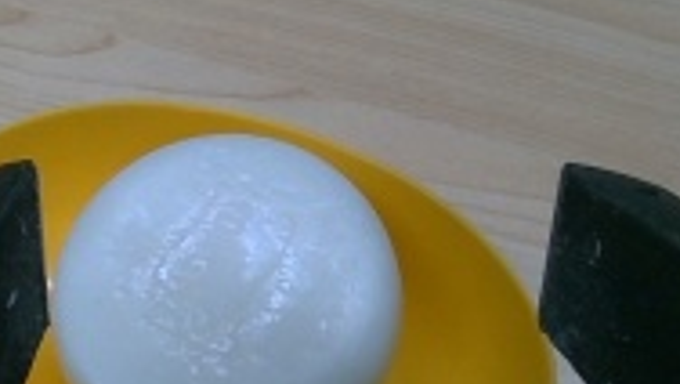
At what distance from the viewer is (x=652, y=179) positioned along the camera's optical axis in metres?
0.229

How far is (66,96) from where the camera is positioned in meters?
0.235

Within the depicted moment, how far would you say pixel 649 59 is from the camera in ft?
0.822

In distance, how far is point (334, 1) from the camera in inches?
10.17

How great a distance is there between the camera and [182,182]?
0.149 meters

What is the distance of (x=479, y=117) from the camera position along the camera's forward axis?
0.778 feet

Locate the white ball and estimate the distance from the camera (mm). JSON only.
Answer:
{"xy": [233, 298], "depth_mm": 137}

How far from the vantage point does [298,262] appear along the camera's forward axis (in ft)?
0.465

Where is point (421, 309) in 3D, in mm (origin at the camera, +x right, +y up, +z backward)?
(15, -23, -159)

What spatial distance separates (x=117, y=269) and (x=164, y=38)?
12.8cm

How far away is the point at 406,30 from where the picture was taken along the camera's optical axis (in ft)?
0.829

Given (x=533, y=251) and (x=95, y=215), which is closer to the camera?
(x=95, y=215)

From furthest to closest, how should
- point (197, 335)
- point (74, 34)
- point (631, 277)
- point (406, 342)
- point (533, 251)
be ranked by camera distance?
point (74, 34) → point (533, 251) → point (406, 342) → point (197, 335) → point (631, 277)

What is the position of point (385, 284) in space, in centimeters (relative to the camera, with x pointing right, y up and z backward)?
(0.8, -1.6, -14.3)

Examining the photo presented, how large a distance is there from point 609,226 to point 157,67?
178 mm

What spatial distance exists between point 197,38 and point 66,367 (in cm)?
14.0

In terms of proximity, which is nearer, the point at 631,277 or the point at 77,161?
the point at 631,277

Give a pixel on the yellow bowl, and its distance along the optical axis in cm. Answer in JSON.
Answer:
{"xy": [475, 367], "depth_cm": 15.1}

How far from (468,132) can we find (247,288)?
0.377 feet
